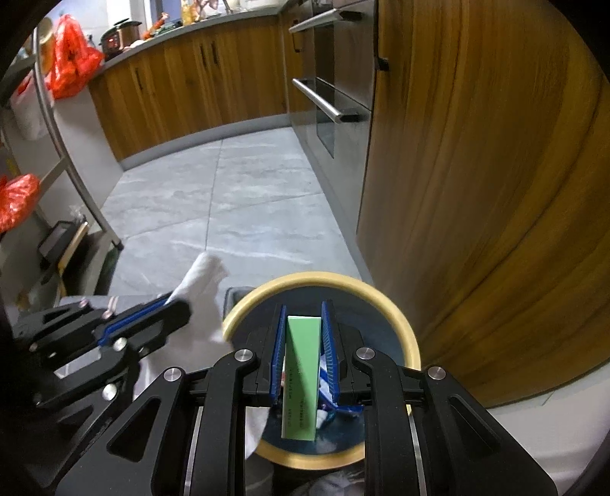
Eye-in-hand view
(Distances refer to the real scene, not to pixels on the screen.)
<question>From the spot at pixel [278, 238], how far is the spot at pixel [231, 232]?</question>
<answer>I get 6.8 inches.</answer>
<question>Of the spot at pixel [231, 232] and the spot at pixel [174, 119], is the latter farther from the camera?</question>
<answer>yep</answer>
<question>What's the z-distance of the spot at pixel [331, 279] from the camera?</question>
<answer>About 12.7 inches from the camera.</answer>
<question>Say which is more distant from the camera: the spot at pixel [221, 185] or the spot at pixel [278, 238].</question>
<answer>My answer is the spot at pixel [221, 185].</answer>
